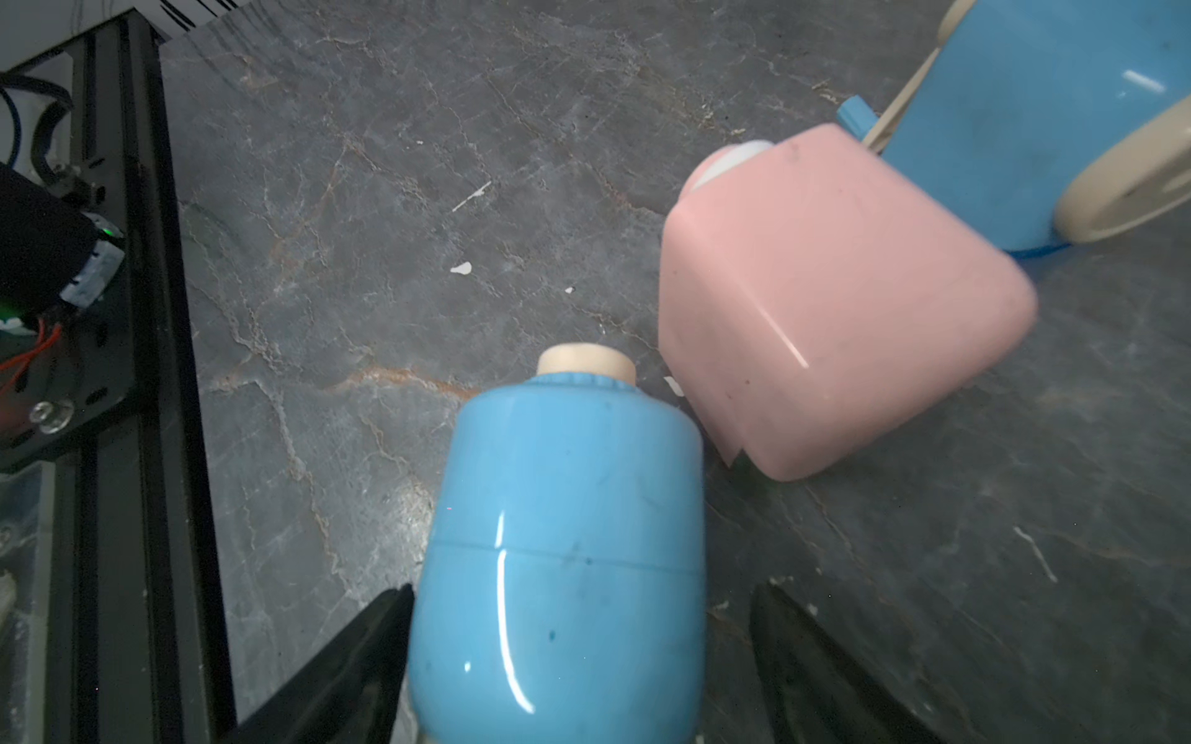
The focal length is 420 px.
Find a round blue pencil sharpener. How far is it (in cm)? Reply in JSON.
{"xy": [560, 514], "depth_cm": 6.8}
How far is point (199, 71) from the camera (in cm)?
32.0
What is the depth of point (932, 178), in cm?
14.4
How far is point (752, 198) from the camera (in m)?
0.10
